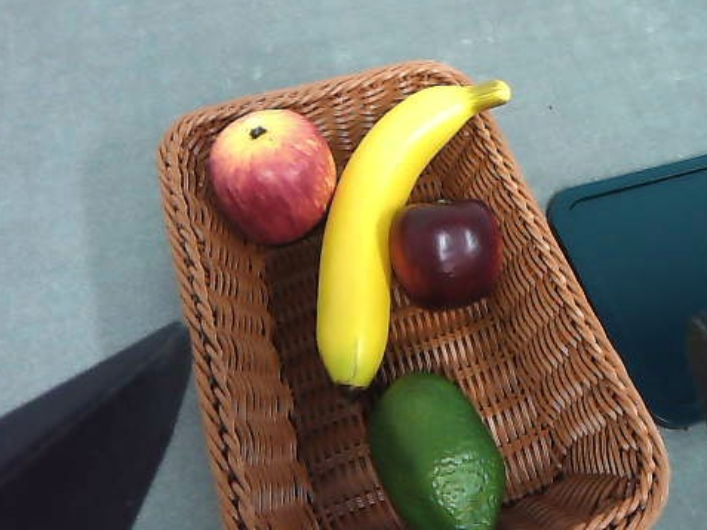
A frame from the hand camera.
So is the avocado at (x=435, y=456) closer to the fingertips, or the banana at (x=380, y=212)?
Answer:
Of the banana at (x=380, y=212) and the avocado at (x=435, y=456), the fingertips are closer to the avocado.
does the gripper need to shift right to line up with the wicker basket at (x=191, y=264)
Answer:
No.
How far is it from the fingertips to the red apple at (x=271, y=175)?
Answer:
The Euclidean distance from the gripper fingertips to the red apple at (x=271, y=175) is 26.4 centimetres.
The dark purple-brown fruit at (x=446, y=252) within 40 centimetres of the fingers' ends?
Answer:
Yes.
What distance separates the wicker basket at (x=191, y=264) from the camera?
Answer:
From the lens, the wicker basket at (x=191, y=264) is about 35.3 centimetres away.
